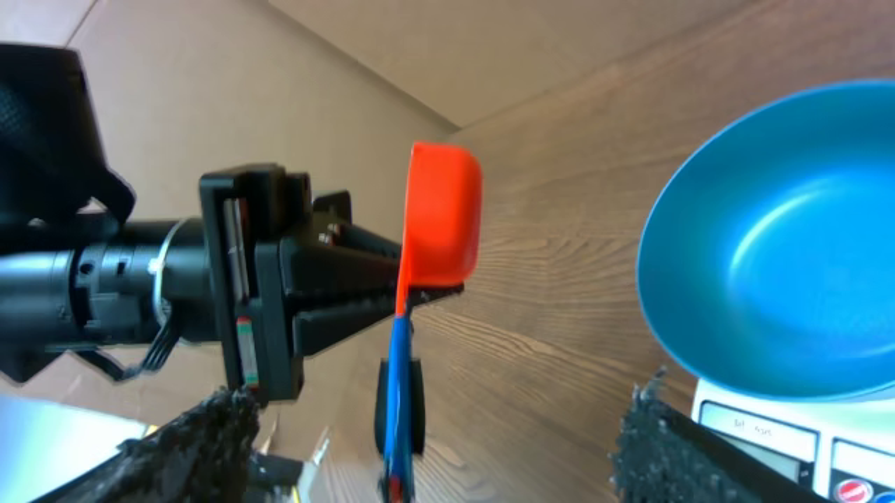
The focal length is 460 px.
**Question:** Tell me the horizontal and vertical moves to align the end effector with the scale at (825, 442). Measure in cm. Tell me briefly.
**Answer:** Shift 21 cm right and 13 cm down.

**Question:** wrist cam: the scoop at (442, 207) above or below the jaws' center line, how far
Measure in cm. Tell me briefly.
**Answer:** 2 cm up in the tool frame.

**Question:** how much distance between gripper fingers and the blue bowl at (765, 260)
Measure in cm. Tell me briefly.
**Answer:** Close to 29 cm.

**Question:** How far must I push the gripper forward so the fingertips line up with the scoop at (442, 207)? Measure in cm. Tell me briefly.
**Answer:** Estimated 7 cm.

**Question:** What's the forward offset of the scale from the fingertips along the tool axis? Measure in cm. Tell me briefly.
**Answer:** It's 11 cm.

